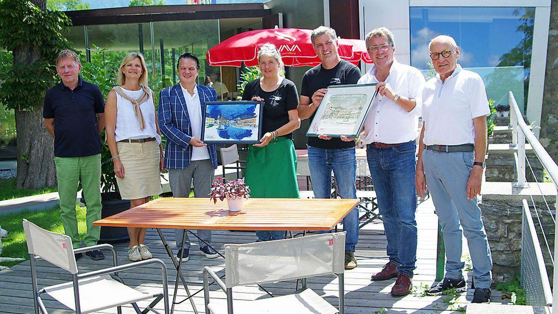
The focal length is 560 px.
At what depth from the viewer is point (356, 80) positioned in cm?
467

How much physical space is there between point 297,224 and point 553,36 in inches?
243

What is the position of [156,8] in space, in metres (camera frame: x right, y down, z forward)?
(-3.02, -3.66, 13.90)

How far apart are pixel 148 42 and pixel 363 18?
17.8 ft

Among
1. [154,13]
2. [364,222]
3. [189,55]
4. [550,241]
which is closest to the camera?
[550,241]

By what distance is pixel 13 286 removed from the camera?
5.11 m

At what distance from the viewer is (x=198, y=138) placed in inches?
208

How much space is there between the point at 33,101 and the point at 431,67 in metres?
8.25

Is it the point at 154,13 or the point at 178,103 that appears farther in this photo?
the point at 154,13

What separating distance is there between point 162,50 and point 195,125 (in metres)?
9.42

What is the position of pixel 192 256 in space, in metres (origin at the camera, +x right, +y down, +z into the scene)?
(-0.89, 1.02, 5.79)

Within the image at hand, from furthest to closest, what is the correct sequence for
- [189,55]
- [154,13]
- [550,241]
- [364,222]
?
1. [154,13]
2. [364,222]
3. [189,55]
4. [550,241]

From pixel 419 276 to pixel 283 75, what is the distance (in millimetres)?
2662

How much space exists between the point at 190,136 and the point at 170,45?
939 cm

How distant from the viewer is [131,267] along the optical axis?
3.05 meters

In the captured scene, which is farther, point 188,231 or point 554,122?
point 554,122

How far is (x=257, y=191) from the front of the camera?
5.05 m

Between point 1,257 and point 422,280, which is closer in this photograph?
point 422,280

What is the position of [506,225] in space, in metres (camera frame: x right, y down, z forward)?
(1.77, 0.53, 4.38)

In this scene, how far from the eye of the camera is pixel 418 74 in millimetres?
4266

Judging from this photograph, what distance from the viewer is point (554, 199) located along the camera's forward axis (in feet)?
13.7

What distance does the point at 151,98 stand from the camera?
5680 millimetres

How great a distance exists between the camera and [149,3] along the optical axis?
14680 millimetres
